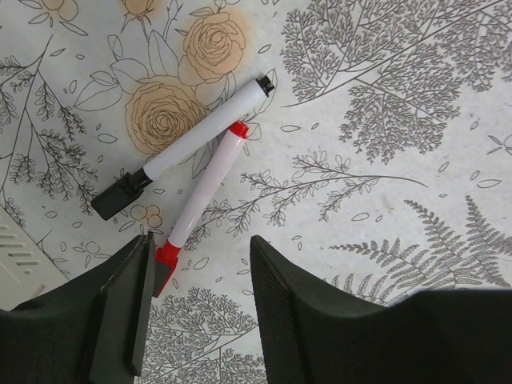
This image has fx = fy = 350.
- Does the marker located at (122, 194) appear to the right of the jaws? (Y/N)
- N
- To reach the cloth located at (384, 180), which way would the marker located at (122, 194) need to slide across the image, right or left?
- Right
